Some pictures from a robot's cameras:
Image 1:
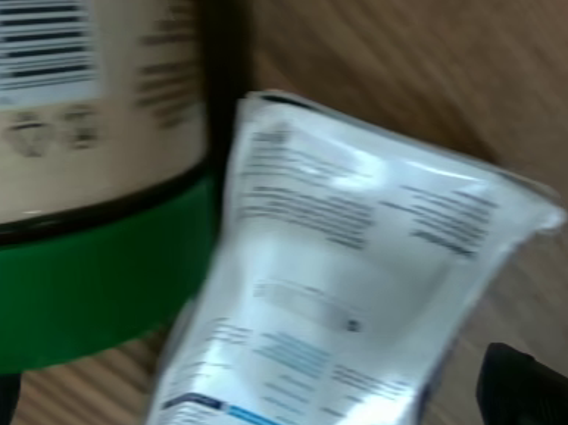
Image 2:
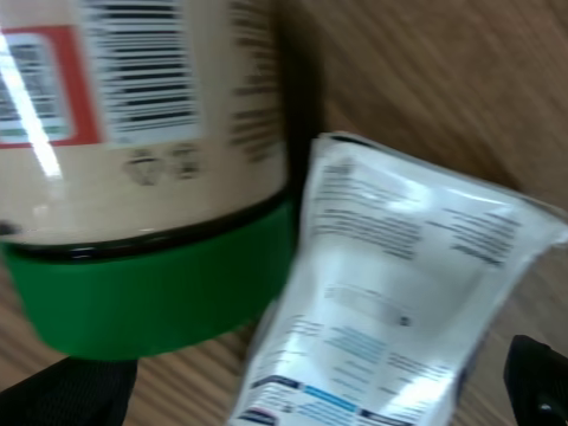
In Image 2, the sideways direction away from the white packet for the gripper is left.
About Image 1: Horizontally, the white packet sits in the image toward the right.
